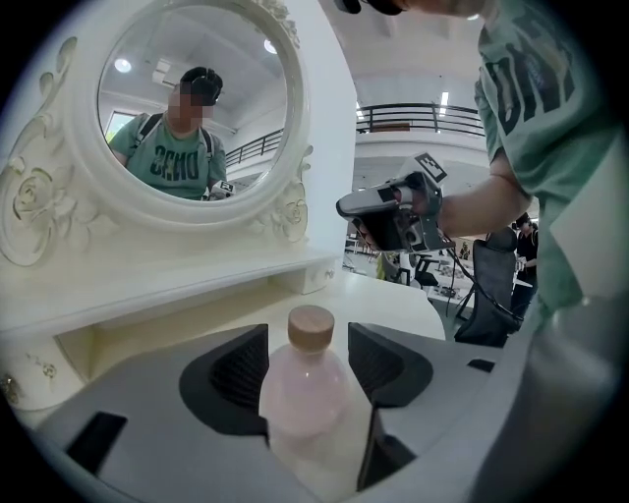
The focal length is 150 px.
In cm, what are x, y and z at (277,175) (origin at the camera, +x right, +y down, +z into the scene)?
(-8.4, -18.2, 32.6)

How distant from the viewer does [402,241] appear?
0.216 meters

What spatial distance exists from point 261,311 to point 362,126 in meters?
3.765

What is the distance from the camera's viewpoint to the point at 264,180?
1.035ft

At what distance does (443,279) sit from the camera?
2323 mm

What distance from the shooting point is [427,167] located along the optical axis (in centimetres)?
17.3

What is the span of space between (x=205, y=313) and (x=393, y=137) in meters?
3.233

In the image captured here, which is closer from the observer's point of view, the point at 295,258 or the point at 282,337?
the point at 282,337

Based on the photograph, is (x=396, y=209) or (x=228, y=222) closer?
(x=396, y=209)

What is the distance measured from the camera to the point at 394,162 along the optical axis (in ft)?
7.875

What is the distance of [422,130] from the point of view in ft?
6.598

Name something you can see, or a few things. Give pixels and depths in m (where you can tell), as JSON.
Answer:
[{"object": "small container", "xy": [308, 393]}, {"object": "ornate oval mirror", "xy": [188, 108]}, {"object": "raised shelf", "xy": [197, 284], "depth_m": 0.138}]

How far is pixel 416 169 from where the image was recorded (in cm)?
17.9

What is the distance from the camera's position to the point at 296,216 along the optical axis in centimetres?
41.1

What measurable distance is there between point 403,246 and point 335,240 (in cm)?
59.2

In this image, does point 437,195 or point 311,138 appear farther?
point 311,138

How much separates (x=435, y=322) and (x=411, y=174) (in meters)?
0.311

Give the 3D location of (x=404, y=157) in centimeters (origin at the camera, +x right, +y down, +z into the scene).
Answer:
(160.4, -165.1, 210.2)
